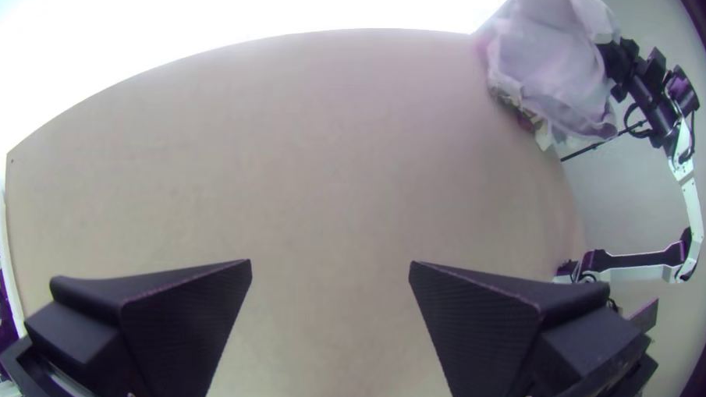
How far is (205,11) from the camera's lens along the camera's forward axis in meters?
0.338

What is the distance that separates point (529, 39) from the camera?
18.32 inches

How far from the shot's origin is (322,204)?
32.4 cm

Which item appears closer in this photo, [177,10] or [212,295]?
[212,295]

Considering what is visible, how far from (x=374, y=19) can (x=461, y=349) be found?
0.579 metres

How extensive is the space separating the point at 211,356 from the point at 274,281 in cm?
21.9

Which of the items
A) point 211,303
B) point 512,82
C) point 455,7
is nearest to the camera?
point 211,303

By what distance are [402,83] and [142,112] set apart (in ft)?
1.342

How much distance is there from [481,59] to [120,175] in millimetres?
783

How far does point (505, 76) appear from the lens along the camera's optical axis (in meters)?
0.519

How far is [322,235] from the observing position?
315 millimetres

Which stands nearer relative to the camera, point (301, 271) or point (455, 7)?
point (301, 271)

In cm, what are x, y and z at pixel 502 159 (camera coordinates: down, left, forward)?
(-8.0, -31.1, 49.1)

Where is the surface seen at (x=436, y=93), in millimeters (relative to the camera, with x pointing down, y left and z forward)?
(-196, -159, 461)

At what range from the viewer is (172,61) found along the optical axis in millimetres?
292

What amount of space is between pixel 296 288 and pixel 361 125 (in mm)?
237

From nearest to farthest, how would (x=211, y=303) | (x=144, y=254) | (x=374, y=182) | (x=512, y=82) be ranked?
1. (x=211, y=303)
2. (x=144, y=254)
3. (x=374, y=182)
4. (x=512, y=82)

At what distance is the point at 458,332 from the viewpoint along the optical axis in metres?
0.074

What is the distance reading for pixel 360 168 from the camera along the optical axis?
0.356m

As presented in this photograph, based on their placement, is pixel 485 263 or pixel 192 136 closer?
pixel 192 136

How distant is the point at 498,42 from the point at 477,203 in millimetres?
435

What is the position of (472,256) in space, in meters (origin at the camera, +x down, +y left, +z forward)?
(0.091, -0.193, 0.396)

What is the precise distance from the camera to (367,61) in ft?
1.373
